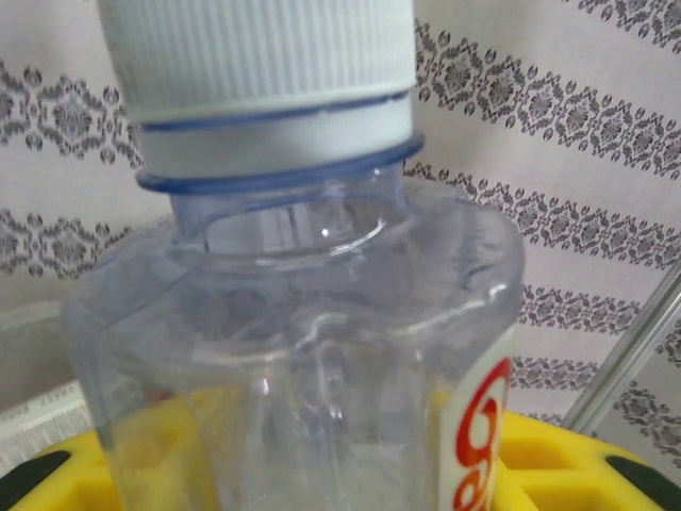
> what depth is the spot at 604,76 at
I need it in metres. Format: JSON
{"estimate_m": 0.489}
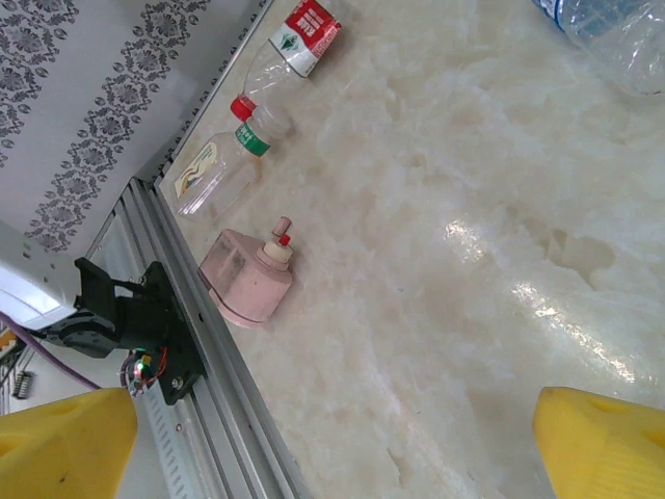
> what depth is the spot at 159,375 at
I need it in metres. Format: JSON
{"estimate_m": 0.496}
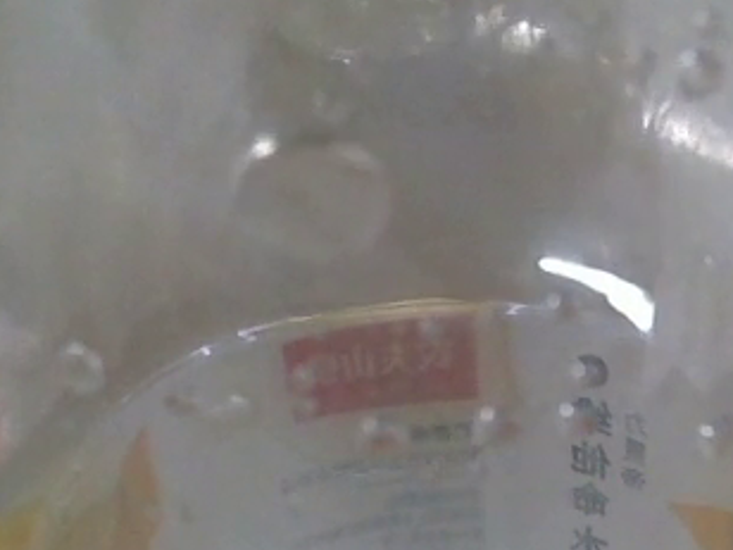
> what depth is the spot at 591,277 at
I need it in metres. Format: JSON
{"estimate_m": 0.099}
